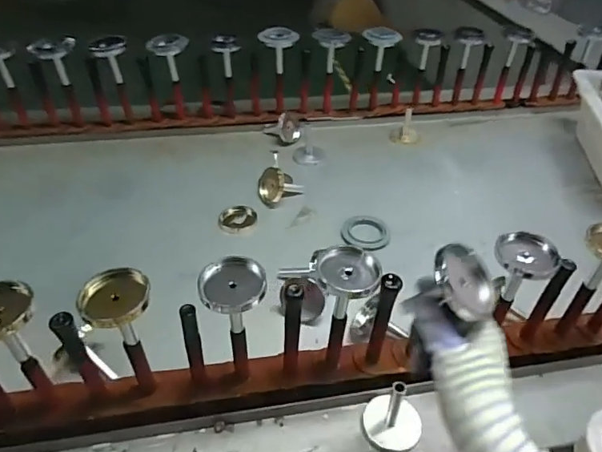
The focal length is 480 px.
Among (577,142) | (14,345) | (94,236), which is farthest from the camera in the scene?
(577,142)

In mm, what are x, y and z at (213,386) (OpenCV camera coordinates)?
(-102, 187, 563)

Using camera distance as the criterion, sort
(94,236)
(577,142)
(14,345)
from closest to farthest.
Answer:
(14,345) < (94,236) < (577,142)

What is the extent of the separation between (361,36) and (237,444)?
2.587 ft

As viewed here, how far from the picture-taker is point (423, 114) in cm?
109.1

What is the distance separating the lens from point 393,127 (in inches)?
41.74

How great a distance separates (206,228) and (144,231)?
0.120 metres

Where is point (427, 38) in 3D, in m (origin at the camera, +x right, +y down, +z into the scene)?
(0.264, -0.393, 0.985)

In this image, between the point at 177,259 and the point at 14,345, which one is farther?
the point at 177,259

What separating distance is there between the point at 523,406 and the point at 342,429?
23.1 centimetres

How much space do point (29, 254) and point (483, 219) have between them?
2.636 feet

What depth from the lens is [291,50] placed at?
96.0 centimetres

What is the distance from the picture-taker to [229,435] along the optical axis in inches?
21.12

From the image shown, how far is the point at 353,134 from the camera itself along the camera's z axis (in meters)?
1.033

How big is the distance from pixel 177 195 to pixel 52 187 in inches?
8.68

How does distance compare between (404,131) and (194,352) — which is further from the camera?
(404,131)

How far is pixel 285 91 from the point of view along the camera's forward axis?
1022mm

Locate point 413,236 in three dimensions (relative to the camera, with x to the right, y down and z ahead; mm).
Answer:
(198, 19, 838)

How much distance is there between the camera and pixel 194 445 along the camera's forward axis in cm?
53.0

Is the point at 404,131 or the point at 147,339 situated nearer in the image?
the point at 147,339

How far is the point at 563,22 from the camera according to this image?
2.134m

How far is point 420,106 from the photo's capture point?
1.087 metres

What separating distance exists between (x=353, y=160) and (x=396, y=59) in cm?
24.4
